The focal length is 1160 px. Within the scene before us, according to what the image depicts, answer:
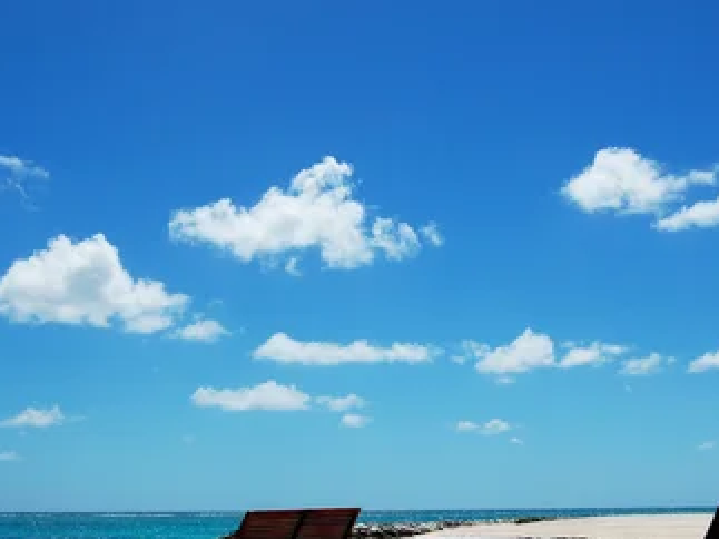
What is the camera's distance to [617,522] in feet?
228

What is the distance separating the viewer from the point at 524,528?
63069 mm

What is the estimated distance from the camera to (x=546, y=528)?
61411 mm

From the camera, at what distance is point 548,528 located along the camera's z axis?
61.0 m

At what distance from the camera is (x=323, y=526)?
50.9 feet

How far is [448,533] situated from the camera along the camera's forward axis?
218 feet
